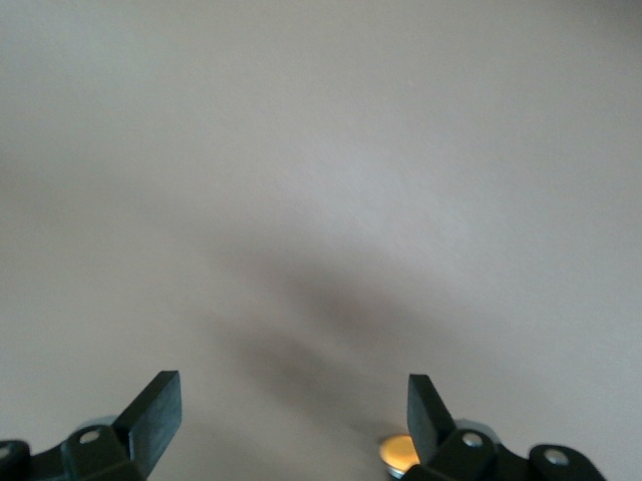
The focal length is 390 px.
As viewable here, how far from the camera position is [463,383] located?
12.36 inches

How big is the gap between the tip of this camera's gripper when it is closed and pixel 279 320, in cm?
16.8

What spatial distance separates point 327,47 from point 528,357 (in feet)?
0.98

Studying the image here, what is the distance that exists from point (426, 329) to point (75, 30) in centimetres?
40.1

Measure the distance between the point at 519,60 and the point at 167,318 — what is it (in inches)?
14.20

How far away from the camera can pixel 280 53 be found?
32.2 centimetres

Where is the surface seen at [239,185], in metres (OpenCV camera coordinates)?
(-0.072, -0.048, 0.330)

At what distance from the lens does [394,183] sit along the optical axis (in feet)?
1.03

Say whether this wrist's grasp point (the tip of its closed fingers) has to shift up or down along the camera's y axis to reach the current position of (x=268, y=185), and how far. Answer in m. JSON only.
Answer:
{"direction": "up", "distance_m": 0.107}

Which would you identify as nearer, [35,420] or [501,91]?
[501,91]

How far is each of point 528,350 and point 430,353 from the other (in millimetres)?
76

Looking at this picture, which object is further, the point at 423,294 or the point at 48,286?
the point at 48,286

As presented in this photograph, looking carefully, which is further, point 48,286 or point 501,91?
point 48,286

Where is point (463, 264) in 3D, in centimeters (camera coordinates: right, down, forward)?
(11.3, 1.8, 31.1)

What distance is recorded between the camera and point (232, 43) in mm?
326

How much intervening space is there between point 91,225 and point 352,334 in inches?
9.87

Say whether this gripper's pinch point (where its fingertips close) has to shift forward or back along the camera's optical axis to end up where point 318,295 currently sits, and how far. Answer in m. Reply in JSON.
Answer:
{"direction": "forward", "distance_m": 0.161}

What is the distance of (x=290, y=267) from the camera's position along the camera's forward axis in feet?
1.07

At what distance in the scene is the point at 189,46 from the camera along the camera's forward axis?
33.1 cm

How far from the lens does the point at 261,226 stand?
1.079 feet

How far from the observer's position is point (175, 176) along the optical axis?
336 mm

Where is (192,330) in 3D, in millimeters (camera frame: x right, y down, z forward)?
(-115, 77, 339)

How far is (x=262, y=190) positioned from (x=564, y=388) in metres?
0.29

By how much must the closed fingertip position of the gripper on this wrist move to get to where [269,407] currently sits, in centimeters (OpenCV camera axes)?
(-3.6, 8.3, 16.9)

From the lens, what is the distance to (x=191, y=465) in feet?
1.13
